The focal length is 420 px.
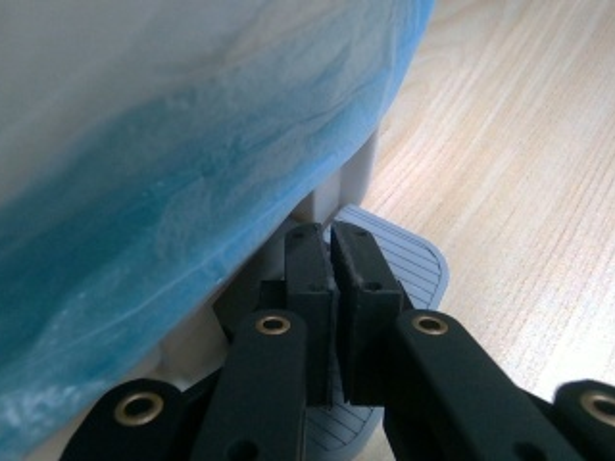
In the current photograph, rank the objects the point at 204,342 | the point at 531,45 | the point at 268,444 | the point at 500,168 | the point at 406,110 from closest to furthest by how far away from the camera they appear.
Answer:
the point at 268,444
the point at 204,342
the point at 500,168
the point at 406,110
the point at 531,45

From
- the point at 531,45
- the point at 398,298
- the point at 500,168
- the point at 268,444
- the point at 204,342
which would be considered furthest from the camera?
the point at 531,45

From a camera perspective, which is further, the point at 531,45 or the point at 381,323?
the point at 531,45

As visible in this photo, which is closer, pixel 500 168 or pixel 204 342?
pixel 204 342

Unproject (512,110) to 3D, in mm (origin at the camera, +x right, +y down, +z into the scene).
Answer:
(82, -49, 172)

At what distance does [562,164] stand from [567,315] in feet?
0.201

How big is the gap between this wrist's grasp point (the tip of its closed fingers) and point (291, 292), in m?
0.040

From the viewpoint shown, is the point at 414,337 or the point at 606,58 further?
the point at 606,58

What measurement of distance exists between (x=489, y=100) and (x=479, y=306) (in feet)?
0.316

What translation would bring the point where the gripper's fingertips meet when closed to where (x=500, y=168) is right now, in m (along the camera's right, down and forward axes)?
(0.065, -0.030, 0.039)

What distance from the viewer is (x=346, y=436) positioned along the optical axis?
88 millimetres

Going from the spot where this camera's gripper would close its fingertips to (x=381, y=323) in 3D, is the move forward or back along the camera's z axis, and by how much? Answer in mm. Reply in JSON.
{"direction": "back", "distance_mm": 41}

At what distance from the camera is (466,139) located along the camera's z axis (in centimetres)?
16.3

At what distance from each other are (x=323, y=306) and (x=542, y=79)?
164mm

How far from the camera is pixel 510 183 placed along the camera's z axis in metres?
0.148

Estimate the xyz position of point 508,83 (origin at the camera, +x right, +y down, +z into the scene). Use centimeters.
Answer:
(8.6, -6.3, 18.2)

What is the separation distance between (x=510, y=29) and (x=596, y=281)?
0.140 m

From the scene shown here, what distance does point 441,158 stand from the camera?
158 mm

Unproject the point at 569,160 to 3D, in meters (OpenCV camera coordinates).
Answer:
(0.094, -0.025, 0.153)

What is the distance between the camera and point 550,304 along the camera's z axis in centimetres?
12.1

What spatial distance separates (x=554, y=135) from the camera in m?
0.161

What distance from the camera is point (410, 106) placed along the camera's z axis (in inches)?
6.98

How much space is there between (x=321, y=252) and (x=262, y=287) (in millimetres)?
15

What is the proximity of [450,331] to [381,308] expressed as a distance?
12 millimetres

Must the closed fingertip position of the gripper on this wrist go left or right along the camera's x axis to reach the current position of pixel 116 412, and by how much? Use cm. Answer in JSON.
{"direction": "left", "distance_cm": 2.9}

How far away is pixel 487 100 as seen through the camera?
0.176 metres

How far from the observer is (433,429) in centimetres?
5.5
